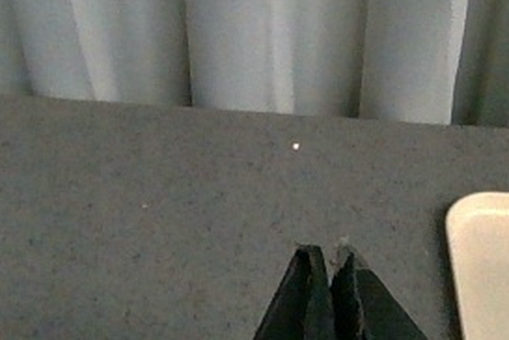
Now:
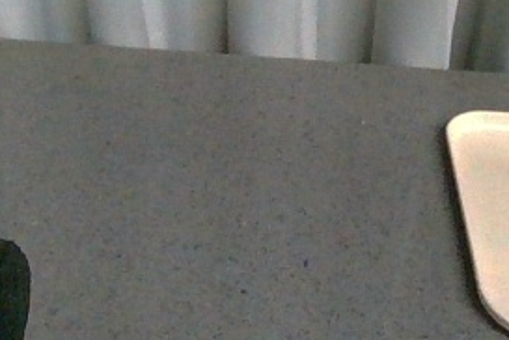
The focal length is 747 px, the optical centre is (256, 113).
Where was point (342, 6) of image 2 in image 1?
[323, 50]
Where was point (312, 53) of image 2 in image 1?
[288, 105]
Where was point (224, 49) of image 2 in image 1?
[186, 100]
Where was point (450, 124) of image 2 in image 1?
[451, 211]
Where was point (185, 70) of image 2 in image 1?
[136, 128]
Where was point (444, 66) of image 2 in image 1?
[445, 120]
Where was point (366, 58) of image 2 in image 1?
[352, 111]
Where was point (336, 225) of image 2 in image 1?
out of view
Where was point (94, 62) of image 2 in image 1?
[28, 119]
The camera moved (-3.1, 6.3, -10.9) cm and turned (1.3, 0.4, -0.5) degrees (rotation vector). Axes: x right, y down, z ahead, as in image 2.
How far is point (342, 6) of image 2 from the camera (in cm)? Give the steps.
In image 1: (323, 50)
Lens distortion: small
Without the rotation = (323, 50) rotated by (-1.3, -0.4, 0.5) degrees = (318, 68)
Shift in y = 68 - 6 = 62 px
Pixels from centre = 68 - 113 = -45 px
Depth = (focal length × move down - pixels from centre × move ahead) / shift = (747 × 6.3 - (-45) × (-10.9)) / 62 = (4706.1 - 490.5) / 62 = 4215.6 / 62 = 68.0 cm
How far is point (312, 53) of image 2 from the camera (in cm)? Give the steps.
In image 1: (288, 105)
Lens distortion: small
Without the rotation = (288, 105) rotated by (-1.3, -0.4, 0.5) degrees = (283, 122)
Shift in y = 122 - 53 = 69 px
Pixels from centre = 122 - 113 = 9 px
Depth = (focal length × move down - pixels from centre × move ahead) / shift = (747 × 6.3 - 9 × (-10.9)) / 69 = (4706.1 - (-98.1)) / 69 = 4804.2 / 69 = 69.6 cm
